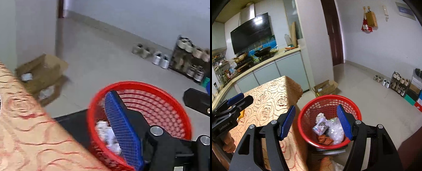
From the viewpoint, the dark stand at (72, 119) is farther than the basket at (157, 97) by approximately 10.8 centimeters.
From the viewpoint, pixel (87, 18) is farther than pixel (53, 133) by approximately 197.6 centimeters.
From the viewpoint, pixel (102, 15) is farther than pixel (178, 29) by approximately 37.7 centimeters.
From the viewpoint, pixel (153, 52) is farther than pixel (139, 122) by approximately 179.1 centimeters.
The Euclidean distance from the basket at (157, 97) to the dark stand at (72, 119) measures 24.0 centimeters.
Judging by eye, pixel (50, 16) is 100.4 centimeters from the camera.
